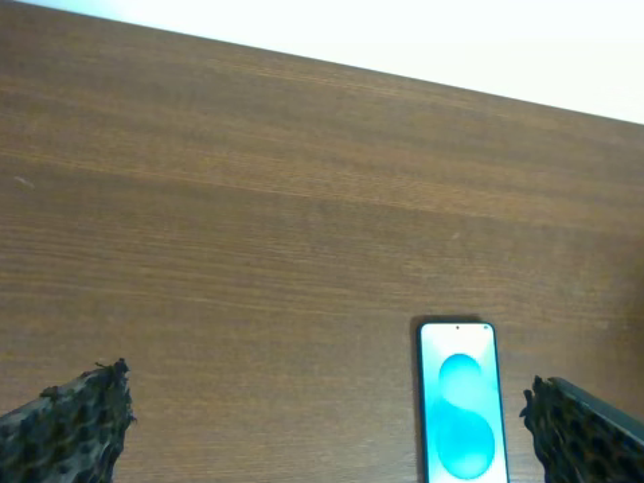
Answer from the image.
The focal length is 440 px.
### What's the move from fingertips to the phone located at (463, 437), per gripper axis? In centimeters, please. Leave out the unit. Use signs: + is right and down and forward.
[10.8, 24.1, 19.0]

